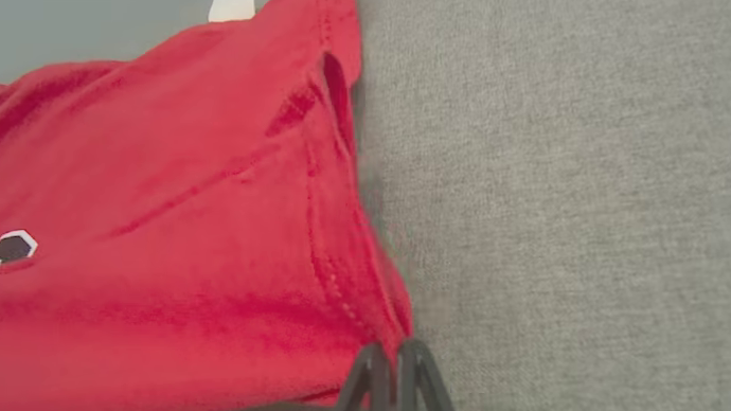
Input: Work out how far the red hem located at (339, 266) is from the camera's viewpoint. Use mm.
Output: 127mm
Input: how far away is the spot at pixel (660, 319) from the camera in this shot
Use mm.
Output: 116mm
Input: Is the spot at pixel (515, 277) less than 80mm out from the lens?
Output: No
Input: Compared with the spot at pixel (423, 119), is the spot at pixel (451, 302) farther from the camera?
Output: No
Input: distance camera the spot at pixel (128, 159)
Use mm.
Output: 217mm
